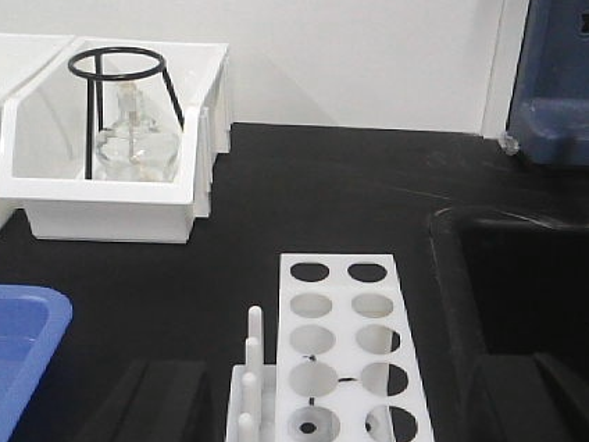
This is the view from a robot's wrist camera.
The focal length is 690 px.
I want to know how far point (409, 220) is from the camera. I need it in cm. -> 63.6 cm from the camera.
What's the as-the-crow-flies distance from point (236, 135) to point (409, 220)? I need it in cm. -> ~25.4 cm
Check the photo: how much farther is point (289, 116) than point (156, 71)? I need it in cm. -> Estimated 22.2 cm.
I'd like to know which is nearer the camera: point (321, 284) or point (528, 182). -> Point (321, 284), by the look of it.
Measure how far point (289, 116) and point (311, 95) are from each other. I need it in cm. -> ~3.8 cm
Give the depth of point (236, 135) relative to the camera. I need it in cm. -> 79.3 cm.
What is the Euclidean distance between point (156, 71) and point (321, 284)? I need it in cm. -> I get 29.8 cm.
